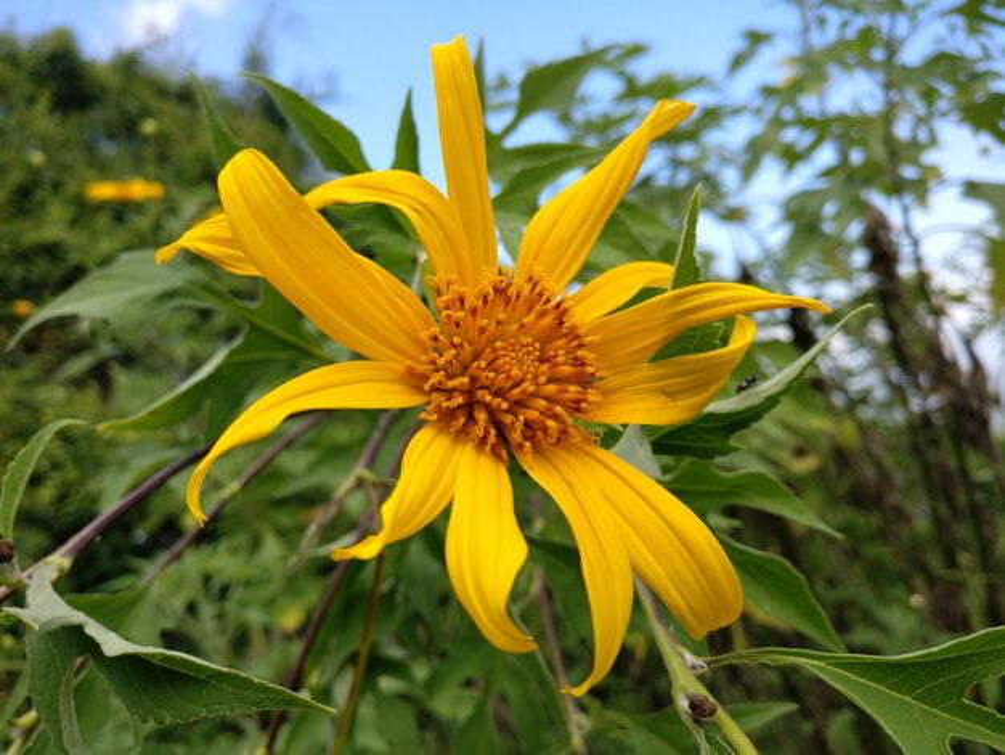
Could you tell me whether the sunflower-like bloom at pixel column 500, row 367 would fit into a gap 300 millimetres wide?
Yes
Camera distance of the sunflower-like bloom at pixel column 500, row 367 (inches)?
7.4 inches from the camera.
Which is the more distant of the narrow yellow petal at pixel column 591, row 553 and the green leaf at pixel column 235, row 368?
The green leaf sits farther back.
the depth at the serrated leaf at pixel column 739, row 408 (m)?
0.172 metres, roughly.
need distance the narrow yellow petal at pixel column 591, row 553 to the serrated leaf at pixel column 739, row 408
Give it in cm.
3.4 centimetres
